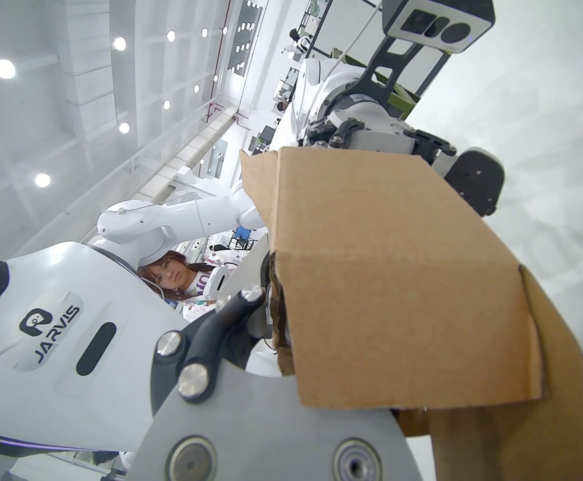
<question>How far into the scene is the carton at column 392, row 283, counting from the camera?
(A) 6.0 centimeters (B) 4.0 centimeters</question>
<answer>(A)</answer>
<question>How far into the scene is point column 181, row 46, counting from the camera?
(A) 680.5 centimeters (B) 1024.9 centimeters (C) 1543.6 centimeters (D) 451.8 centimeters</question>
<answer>(D)</answer>
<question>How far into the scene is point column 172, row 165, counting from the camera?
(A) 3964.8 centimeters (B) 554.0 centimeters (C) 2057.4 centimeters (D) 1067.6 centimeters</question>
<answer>(B)</answer>
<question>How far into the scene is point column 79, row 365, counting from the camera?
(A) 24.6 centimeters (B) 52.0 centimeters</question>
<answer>(A)</answer>
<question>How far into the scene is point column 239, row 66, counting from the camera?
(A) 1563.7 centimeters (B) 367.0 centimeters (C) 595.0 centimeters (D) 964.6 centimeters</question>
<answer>(C)</answer>
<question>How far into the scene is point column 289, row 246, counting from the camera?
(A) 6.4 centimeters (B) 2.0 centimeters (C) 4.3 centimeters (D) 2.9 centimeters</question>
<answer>(A)</answer>
